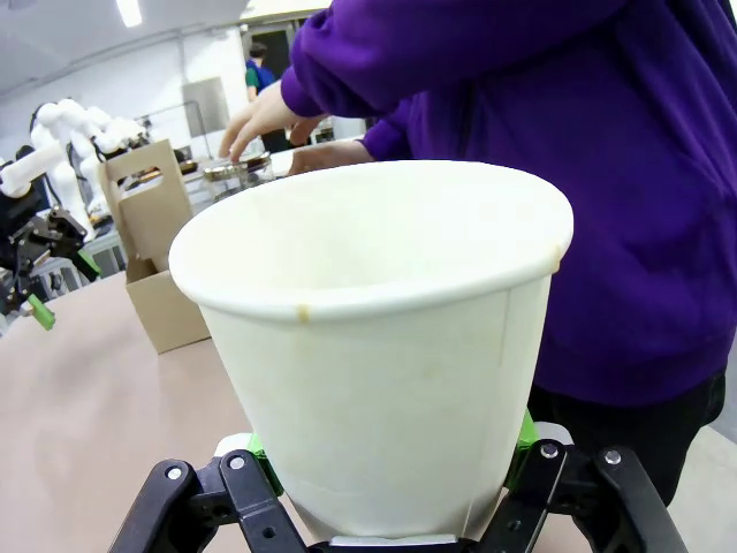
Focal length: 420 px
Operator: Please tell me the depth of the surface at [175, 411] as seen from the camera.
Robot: Roughly 0.344 meters from the viewpoint.
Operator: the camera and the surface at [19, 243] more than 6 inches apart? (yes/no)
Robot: yes
